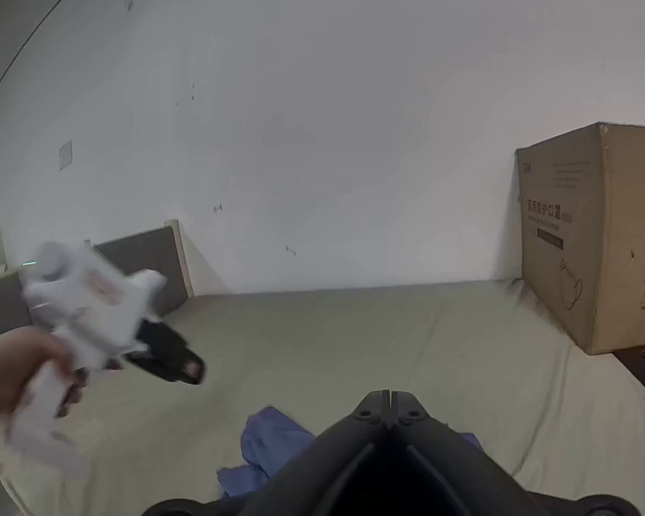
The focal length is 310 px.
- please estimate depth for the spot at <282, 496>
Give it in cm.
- Maybe 5.6 cm.
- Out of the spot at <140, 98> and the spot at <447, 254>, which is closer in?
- The spot at <447, 254> is nearer.
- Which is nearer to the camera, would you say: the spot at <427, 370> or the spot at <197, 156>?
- The spot at <427, 370> is nearer.
